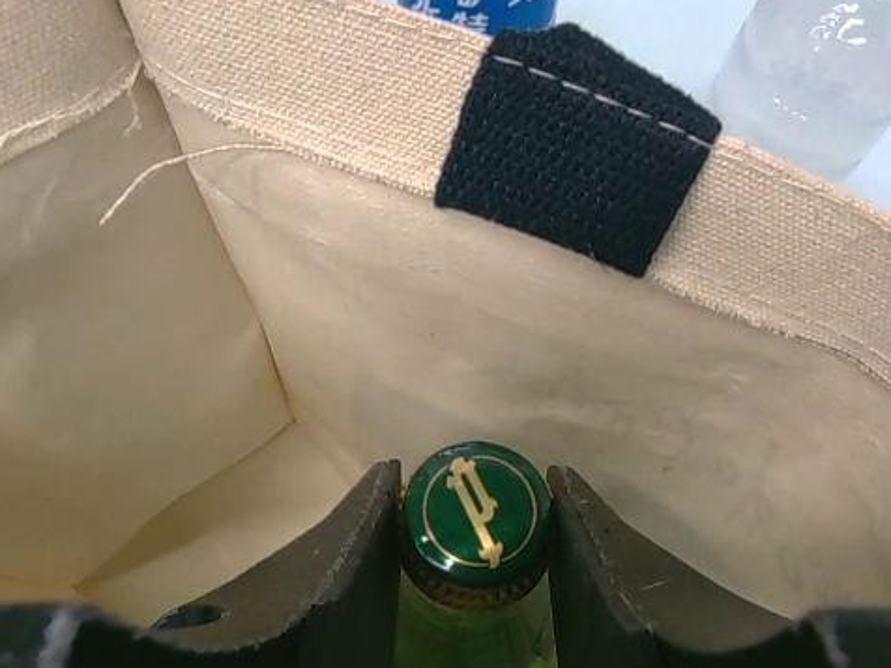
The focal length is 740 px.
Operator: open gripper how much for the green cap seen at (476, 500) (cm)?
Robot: 2.3 centimetres wide.
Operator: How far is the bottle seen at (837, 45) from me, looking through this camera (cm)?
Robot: Depth: 23.6 centimetres.
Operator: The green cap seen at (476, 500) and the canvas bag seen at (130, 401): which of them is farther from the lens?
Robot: The canvas bag is further.
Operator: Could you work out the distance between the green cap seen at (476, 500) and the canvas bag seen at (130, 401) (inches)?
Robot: 5.8 inches or so.
